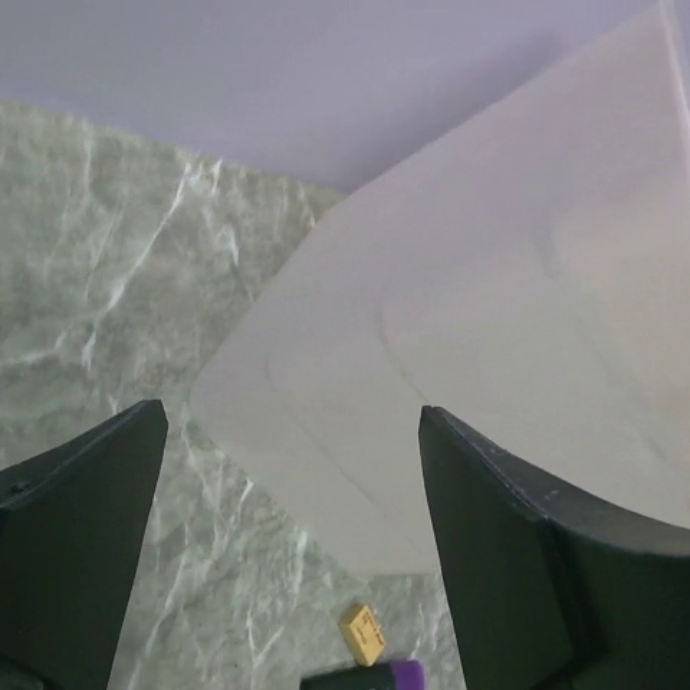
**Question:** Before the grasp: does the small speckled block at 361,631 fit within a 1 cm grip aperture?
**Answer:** no

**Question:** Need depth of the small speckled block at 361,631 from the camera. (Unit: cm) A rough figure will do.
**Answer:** about 38 cm

